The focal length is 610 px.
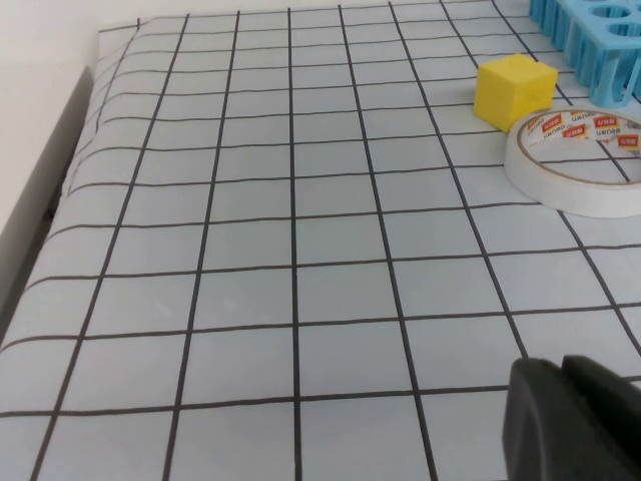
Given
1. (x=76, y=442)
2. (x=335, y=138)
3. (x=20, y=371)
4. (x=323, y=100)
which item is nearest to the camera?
(x=76, y=442)

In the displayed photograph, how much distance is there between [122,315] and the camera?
29.9 cm

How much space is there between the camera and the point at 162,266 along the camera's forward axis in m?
0.327

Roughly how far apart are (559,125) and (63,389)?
335 millimetres

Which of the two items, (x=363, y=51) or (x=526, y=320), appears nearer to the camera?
(x=526, y=320)

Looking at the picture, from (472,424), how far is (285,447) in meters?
0.075

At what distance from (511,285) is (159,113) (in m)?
0.296

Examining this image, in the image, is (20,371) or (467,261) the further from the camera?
(467,261)

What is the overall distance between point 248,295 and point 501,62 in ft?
0.808

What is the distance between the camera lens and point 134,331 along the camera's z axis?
291 millimetres

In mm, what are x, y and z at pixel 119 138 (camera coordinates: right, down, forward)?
(-144, -76, 435)

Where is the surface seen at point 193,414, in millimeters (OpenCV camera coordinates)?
(-53, 70, 254)

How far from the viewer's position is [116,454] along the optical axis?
241 mm

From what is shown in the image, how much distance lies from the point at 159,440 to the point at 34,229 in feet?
0.979

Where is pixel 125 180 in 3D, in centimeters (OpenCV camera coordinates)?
(-12.6, -4.2, 39.2)

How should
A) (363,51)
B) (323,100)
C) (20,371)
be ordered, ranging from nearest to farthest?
(20,371) < (323,100) < (363,51)

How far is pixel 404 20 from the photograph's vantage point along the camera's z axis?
599 mm

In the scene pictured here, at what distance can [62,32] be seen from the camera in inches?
25.70

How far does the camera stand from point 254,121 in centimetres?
45.0

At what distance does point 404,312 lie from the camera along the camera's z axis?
0.294 meters

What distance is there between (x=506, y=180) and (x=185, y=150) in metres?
0.214

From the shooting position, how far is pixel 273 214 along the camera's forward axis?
0.360 metres

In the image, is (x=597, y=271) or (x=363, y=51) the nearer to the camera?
(x=597, y=271)
